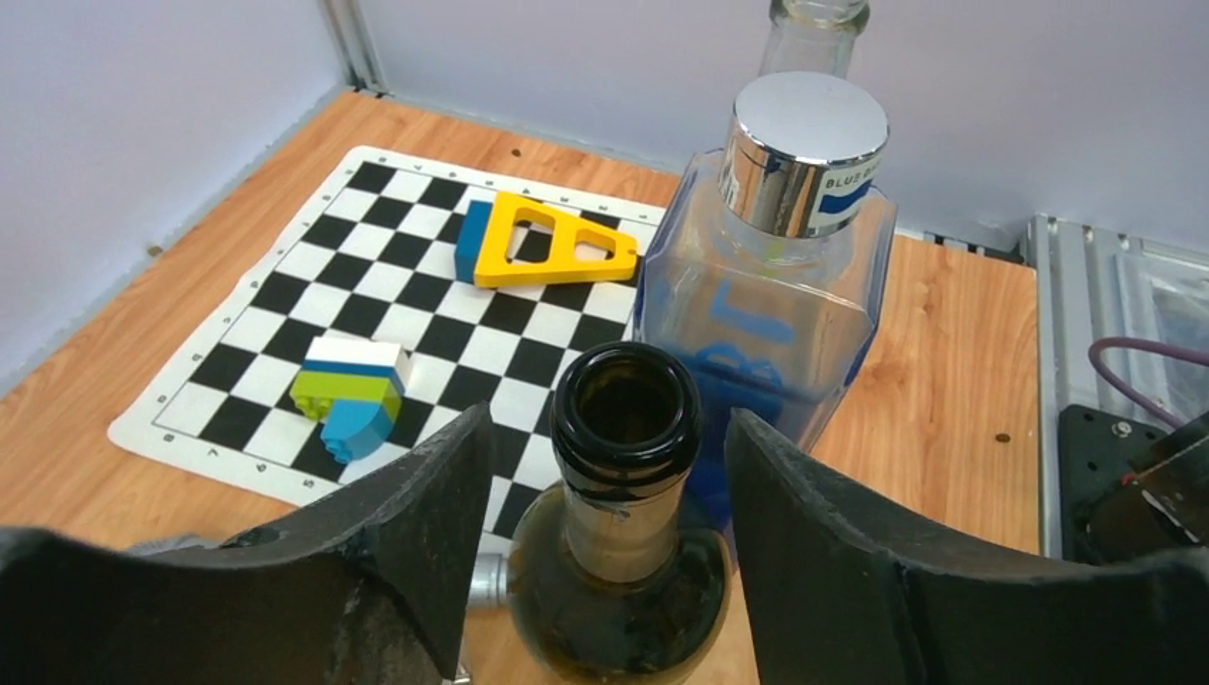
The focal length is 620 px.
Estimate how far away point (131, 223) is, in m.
0.524
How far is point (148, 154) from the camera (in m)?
0.521
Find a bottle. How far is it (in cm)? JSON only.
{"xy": [762, 278], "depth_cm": 14.5}
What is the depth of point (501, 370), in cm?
46.0
